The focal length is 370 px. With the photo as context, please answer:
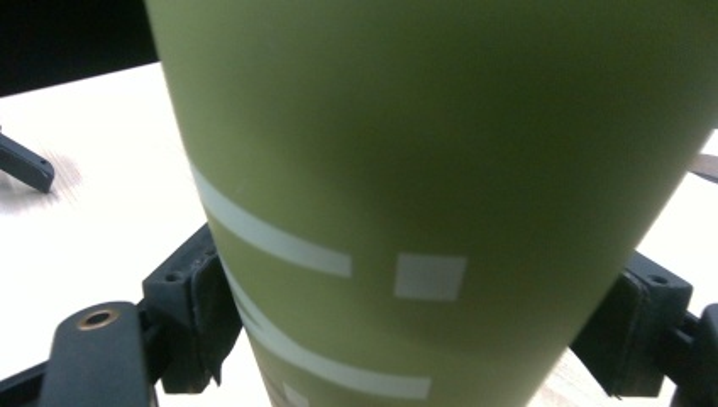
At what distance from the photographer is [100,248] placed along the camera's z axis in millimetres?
217

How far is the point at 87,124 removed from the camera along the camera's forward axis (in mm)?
337

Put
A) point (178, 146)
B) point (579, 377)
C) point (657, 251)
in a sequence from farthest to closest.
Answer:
point (178, 146) → point (657, 251) → point (579, 377)

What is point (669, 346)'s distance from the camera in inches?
2.51

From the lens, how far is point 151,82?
41.4cm

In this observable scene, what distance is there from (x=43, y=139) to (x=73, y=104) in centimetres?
7.3

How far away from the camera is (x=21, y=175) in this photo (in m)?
0.244

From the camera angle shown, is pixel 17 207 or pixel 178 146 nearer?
pixel 17 207

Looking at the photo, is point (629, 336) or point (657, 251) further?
point (657, 251)

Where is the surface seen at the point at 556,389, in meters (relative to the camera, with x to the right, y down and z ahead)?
(0.084, 0.079, 0.155)

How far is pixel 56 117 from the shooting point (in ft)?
1.136

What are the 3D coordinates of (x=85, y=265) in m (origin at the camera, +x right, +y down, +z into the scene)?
(-0.155, 0.035, 0.207)

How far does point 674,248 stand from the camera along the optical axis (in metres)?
0.219

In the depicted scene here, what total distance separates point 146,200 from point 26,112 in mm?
221

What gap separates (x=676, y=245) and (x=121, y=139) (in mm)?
416

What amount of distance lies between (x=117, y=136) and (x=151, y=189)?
0.326ft

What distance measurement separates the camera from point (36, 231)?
228 mm
